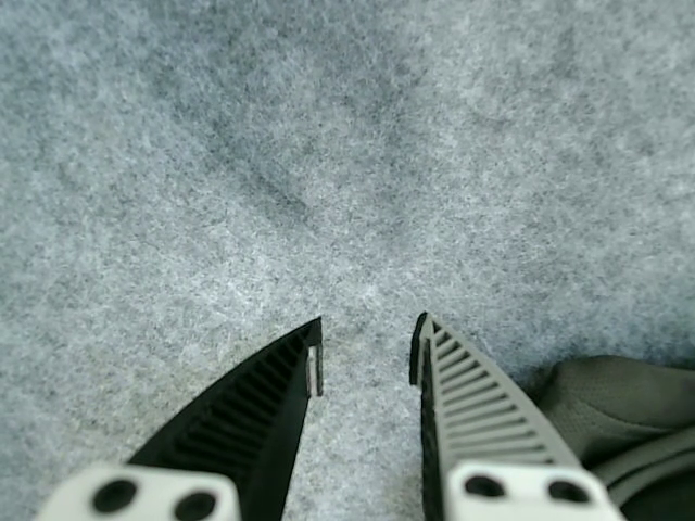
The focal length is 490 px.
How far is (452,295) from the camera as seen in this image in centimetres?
14.9

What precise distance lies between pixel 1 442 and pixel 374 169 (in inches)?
5.66

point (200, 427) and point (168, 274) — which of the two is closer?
point (200, 427)

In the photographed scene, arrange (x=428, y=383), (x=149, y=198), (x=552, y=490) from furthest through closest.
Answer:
1. (x=149, y=198)
2. (x=428, y=383)
3. (x=552, y=490)

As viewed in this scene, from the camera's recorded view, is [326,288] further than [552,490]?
Yes

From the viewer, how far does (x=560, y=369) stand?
5.79 inches

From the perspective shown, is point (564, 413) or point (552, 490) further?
point (564, 413)

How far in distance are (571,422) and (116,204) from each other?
0.471ft

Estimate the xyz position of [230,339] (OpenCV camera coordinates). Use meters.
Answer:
(-0.035, 0.023, 0.149)

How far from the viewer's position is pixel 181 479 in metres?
0.073

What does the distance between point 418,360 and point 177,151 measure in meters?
0.084

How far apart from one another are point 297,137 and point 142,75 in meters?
0.042

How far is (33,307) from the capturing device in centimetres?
14.3

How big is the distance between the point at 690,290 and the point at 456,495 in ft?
0.411

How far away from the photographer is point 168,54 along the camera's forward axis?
126mm

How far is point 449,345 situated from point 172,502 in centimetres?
6.4

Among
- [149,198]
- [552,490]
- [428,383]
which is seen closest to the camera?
[552,490]

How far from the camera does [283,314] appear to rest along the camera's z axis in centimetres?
14.7

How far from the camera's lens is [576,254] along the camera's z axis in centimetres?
14.8

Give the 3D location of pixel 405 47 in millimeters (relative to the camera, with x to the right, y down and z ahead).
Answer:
(15, -56, 129)

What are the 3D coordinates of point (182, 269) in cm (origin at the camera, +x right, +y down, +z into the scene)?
(-4.7, 0.2, 14.2)

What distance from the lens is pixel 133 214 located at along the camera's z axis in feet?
0.449

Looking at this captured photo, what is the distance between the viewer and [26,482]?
0.159 metres
